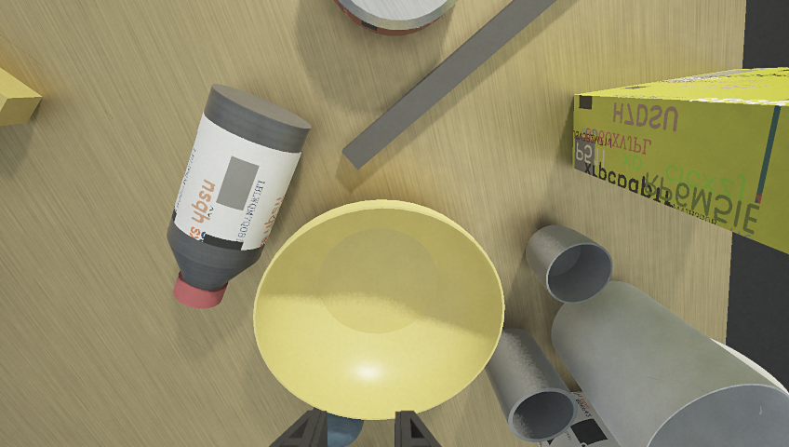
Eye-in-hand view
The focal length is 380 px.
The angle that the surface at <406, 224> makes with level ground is 35 degrees.
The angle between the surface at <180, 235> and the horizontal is 33 degrees.
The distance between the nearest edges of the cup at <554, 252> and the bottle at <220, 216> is 17 cm.
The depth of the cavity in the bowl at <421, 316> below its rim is 5 cm.
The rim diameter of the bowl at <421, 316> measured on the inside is 15 cm.
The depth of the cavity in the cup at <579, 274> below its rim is 3 cm.
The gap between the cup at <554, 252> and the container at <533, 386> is 5 cm.
